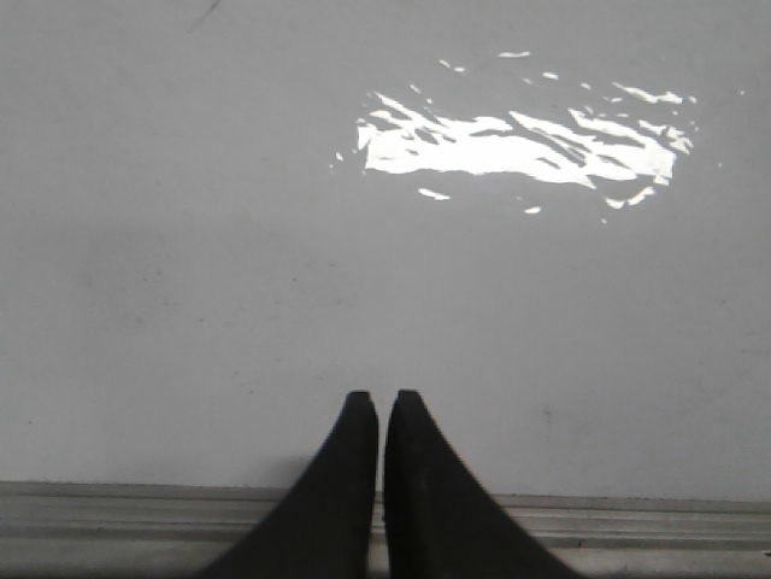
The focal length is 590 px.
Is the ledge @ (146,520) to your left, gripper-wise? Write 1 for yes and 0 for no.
1
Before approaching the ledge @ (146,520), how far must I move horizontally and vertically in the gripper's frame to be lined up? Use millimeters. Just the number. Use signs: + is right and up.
(-54, -30)
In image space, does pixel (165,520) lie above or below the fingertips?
below
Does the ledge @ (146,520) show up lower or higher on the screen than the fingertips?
lower
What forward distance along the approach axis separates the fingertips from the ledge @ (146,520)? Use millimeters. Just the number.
10
